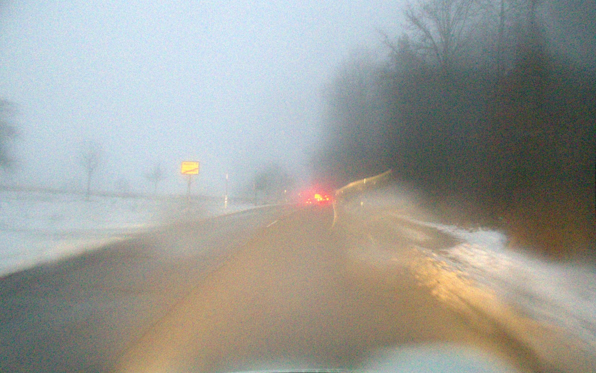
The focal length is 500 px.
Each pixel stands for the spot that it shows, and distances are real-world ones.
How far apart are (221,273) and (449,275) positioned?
152 inches

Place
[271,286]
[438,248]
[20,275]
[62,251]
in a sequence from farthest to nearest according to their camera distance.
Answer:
[438,248], [62,251], [20,275], [271,286]

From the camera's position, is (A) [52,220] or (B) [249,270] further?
(A) [52,220]

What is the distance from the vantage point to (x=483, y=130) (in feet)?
65.5

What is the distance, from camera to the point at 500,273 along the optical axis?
846 centimetres

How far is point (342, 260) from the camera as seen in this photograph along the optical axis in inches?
405

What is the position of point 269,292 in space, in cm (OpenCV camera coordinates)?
(-49, 151, 731)

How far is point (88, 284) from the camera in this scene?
25.0 feet

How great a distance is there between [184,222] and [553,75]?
15.9m

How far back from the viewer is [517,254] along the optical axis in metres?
10.9

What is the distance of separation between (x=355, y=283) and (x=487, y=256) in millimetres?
3696

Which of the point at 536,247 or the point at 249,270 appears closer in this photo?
the point at 249,270

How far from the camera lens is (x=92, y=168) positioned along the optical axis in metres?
30.4

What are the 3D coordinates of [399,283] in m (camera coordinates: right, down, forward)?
(1.52, 1.51, 7.89)

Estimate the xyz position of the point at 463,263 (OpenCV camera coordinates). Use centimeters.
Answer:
(309, 146, 963)

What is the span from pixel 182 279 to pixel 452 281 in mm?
4172

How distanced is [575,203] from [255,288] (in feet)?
21.6

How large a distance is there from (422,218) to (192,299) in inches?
976

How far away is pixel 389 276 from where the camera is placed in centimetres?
849

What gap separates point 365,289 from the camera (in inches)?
292

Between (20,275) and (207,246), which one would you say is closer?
(20,275)

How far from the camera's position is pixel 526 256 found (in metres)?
10.7

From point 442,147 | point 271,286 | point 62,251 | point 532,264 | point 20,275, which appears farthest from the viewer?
point 442,147
